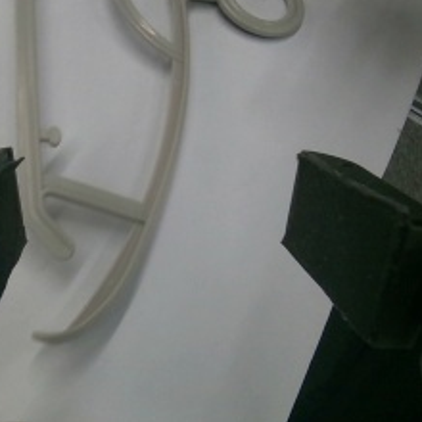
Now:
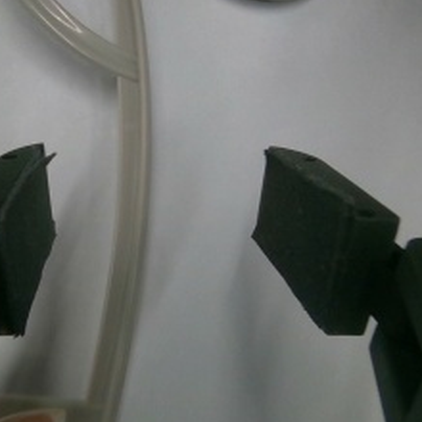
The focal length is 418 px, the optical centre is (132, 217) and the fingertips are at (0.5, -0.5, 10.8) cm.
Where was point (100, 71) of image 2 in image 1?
[162, 58]
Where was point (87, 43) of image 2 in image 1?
[157, 39]
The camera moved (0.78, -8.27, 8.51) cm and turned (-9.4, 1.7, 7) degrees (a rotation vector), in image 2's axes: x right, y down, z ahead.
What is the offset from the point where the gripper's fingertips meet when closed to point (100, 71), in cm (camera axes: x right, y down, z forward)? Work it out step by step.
In image 1: (162, 58)
Lens distortion: small
Without the rotation = (162, 58) rotated by (9.4, -1.7, -7) degrees = (126, -28)
Shift in y = -28 − 71 = -99 px
Pixels from centre = -28 − 217 = -245 px
Depth = (focal length × move down − pixels from centre × move ahead) ÷ shift = (418 × (-8.27) − (-245) × 8.51) ÷ (-99) = (-3456.86 − (-2084.95)) ÷ (-99) = -1371.91 ÷ (-99) = 13.9 cm
Right of the camera = (x − centre x) × depth ÷ focal length = (100 − 132) × 13.9 ÷ 418 = -1.1 cm
Down from the camera = (y − centre y) × depth ÷ focal length = (71 − 217) × 13.9 ÷ 418 = -4.9 cm
From the fingertips = (right, down, depth) − fingertips = (-1.1, -4.9, 13.9) − (0.5, -0.5, 10.8) = (-1.6, -4.4, 3.1) cm
If I closed now, would that point be between the fingertips? no
